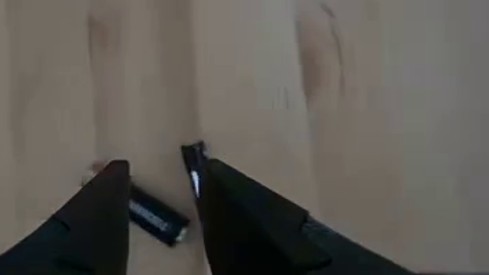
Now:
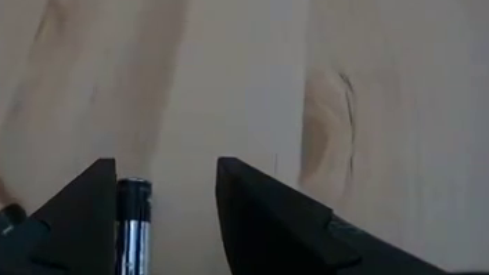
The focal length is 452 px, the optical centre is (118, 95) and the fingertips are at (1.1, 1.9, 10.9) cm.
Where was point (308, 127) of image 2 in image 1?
[304, 60]
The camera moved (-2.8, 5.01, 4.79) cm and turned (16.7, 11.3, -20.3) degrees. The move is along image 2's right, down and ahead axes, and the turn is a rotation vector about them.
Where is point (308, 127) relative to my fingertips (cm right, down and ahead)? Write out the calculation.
In image 1: (304, 60)
Lens distortion: small
Corrected for the turn = (304, 60) rotated by (-16.7, -11.3, 20.3) degrees = (190, 240)
Shift in x = 190 - 308 = -118 px
Pixels from centre = 190 - 118 = 72 px
Depth = (focal length × move right - pixels from centre × move ahead) / shift = (452 × (-2.8) - 72 × 4.79) / (-118) = (-1265.6 - 344.88) / (-118) = -1610.48 / (-118) = 13.6 cm
Right of the camera = (x - centre x) × depth / focal length = (308 - 118) × 13.6 / 452 = 5.7 cm
Down from the camera = (y - centre y) × depth / focal length = (127 - 95) × 13.6 / 452 = 1.0 cm
Offset = (right, down, depth) - fingertips = (5.7, 1.0, 13.6) - (1.1, 1.9, 10.9) = (4.6, -0.9, 2.7) cm
Would closing now pinch that exact spot? no
